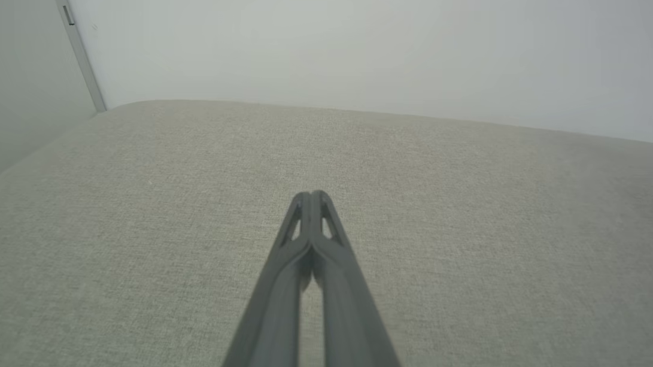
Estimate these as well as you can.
Along the camera's viewing axis, point (617, 237) is 258 mm out.
The image puts point (489, 158) at a depth of 358 mm.
Point (637, 54) lies at roughly 560 mm from the camera.
From the lens, point (532, 192) is about 304 mm away.
